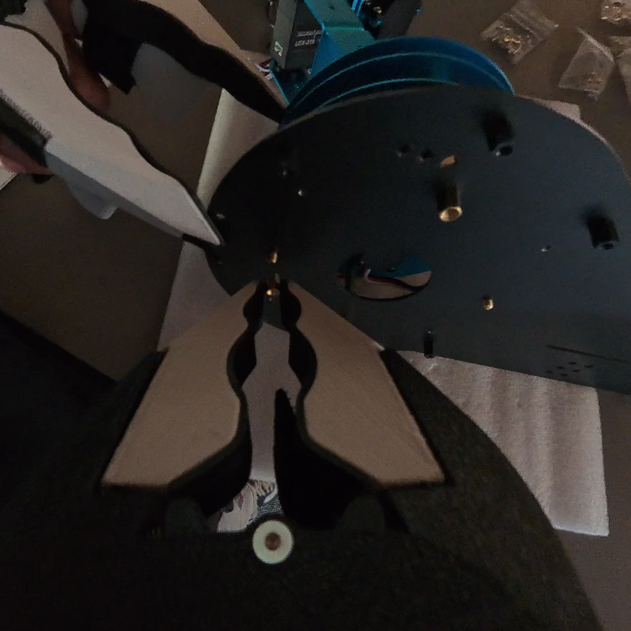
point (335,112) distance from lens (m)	0.095
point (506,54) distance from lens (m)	0.317
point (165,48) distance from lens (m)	0.148
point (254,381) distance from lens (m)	0.214
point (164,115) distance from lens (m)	0.184
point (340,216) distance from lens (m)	0.128
